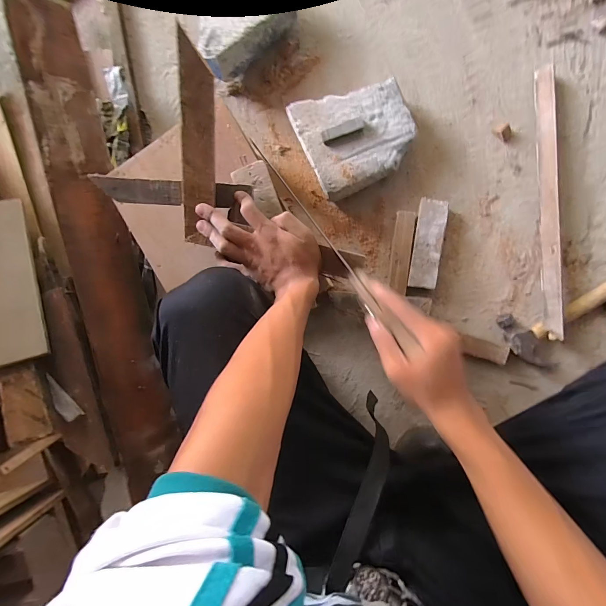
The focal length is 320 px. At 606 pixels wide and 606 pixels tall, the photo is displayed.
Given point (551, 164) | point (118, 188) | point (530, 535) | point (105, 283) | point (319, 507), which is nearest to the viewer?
point (530, 535)

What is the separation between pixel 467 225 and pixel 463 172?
10.6 cm

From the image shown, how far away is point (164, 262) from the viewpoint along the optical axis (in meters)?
0.49

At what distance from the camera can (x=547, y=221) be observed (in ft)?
1.94

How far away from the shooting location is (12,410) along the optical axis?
54.9 centimetres

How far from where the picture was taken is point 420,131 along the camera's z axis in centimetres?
63.1

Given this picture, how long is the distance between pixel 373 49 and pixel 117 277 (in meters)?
0.71

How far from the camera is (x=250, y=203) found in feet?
1.30

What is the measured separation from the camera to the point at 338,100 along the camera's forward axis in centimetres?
59.6

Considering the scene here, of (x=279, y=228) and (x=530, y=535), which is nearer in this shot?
(x=530, y=535)

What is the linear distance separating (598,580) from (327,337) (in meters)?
0.50

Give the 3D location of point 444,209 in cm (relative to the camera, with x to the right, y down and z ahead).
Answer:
(27.1, -17.9, 61.1)

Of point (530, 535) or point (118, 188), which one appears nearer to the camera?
point (530, 535)

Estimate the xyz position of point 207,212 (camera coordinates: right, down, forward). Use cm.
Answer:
(-11.9, -11.3, 39.7)

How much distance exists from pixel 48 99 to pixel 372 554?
972mm

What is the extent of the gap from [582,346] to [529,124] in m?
0.44

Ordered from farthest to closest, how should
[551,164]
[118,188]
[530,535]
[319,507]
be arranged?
[551,164]
[118,188]
[319,507]
[530,535]

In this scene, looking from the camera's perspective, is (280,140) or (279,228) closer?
(279,228)

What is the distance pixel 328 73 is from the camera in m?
0.66

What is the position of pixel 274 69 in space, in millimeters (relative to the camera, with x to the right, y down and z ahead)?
(-59, -486, 665)

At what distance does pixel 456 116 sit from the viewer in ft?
2.07

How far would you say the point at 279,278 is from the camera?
0.40 m

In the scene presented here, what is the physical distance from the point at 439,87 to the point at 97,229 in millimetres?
756
